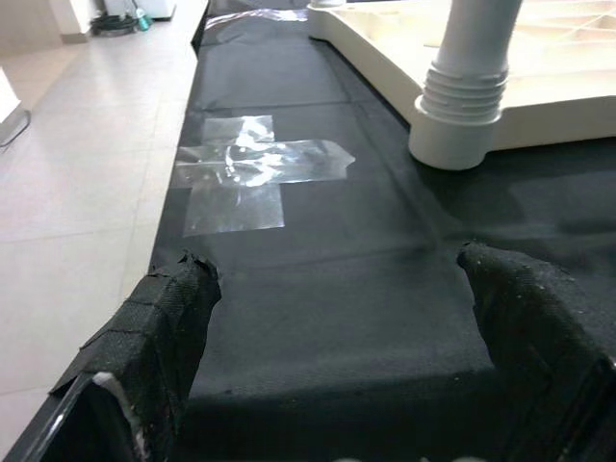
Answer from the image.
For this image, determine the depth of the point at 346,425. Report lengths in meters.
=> approximately 0.155 m
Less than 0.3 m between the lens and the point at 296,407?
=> yes
